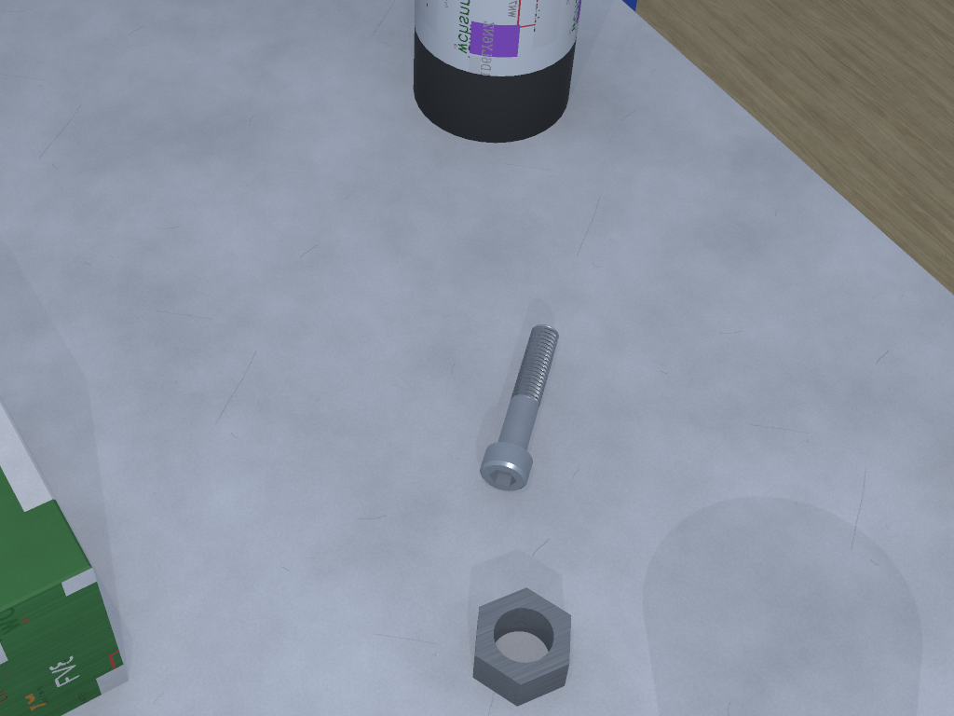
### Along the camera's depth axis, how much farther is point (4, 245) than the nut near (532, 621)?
11.2 cm.

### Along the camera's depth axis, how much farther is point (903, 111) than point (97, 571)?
163.1 cm.

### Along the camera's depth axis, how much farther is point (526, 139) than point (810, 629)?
15.7 cm.

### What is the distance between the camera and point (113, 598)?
49.7 cm.

